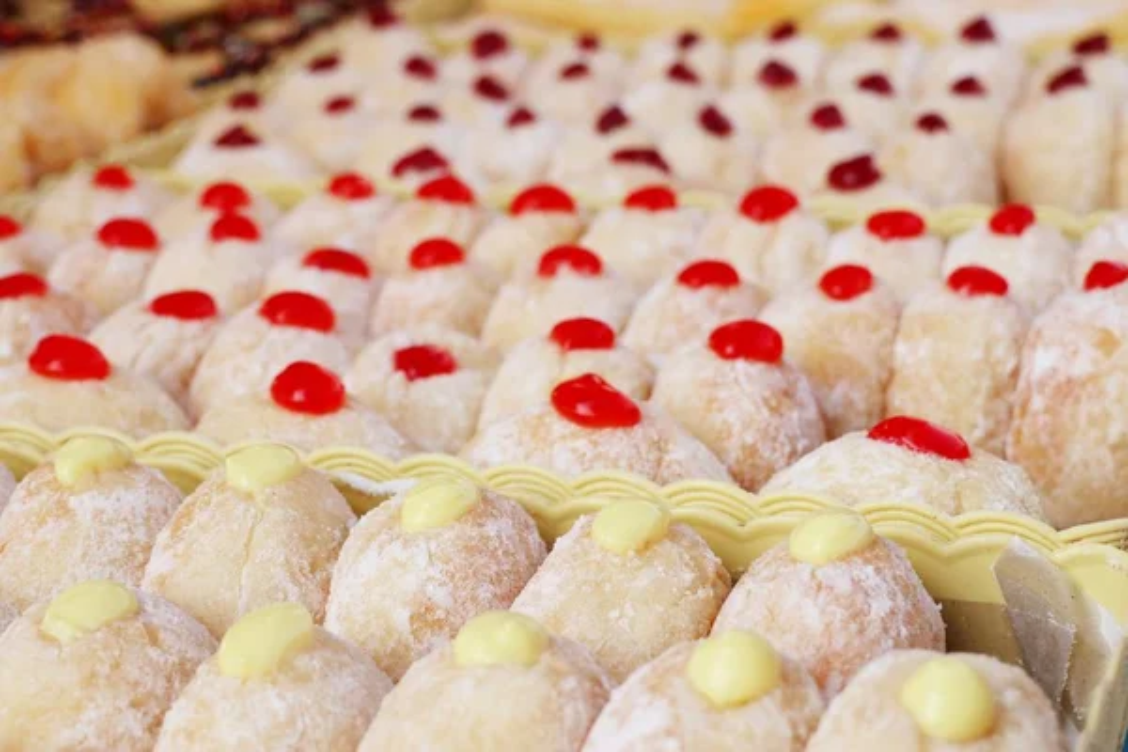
Relative to the camera, the powdered sugar donut at column 912, row 472 sits at a depth of 692 mm.
The direct distance between the powdered sugar donut at column 912, row 472 and the surface at column 860, row 290 works out to 131 mm.
In camera coordinates, the red cherry topping at column 920, row 437 has a depth of 700 mm.
